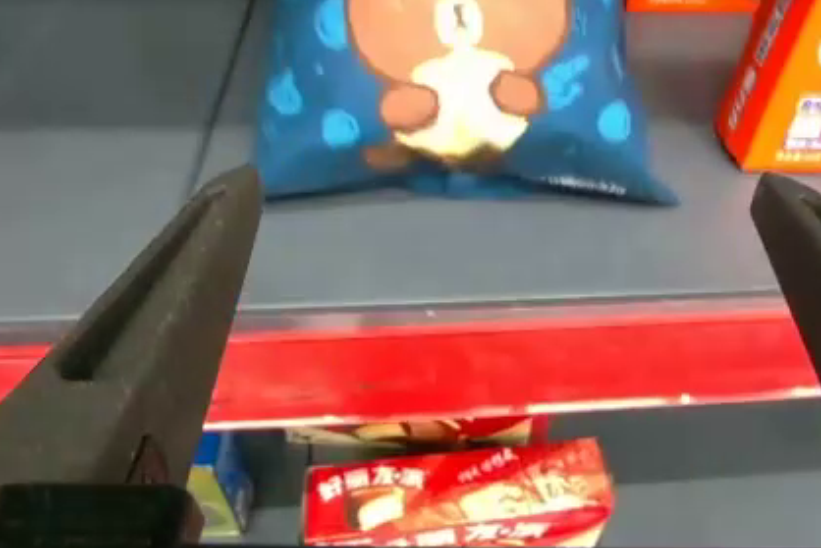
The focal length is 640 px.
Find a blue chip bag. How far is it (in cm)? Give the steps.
Position in the image: (450, 89)
Edge pixels: (273, 28), (621, 28)
Apparent size = 621 - 273 = 348 px
Physical size ~ 14.1 cm
Distance from the camera = focal length * physical size / apparent size = 640 * 14.1 / 348 = 25.9 cm
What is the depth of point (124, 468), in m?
0.071
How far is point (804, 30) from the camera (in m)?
0.268
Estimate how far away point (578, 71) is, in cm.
25.0
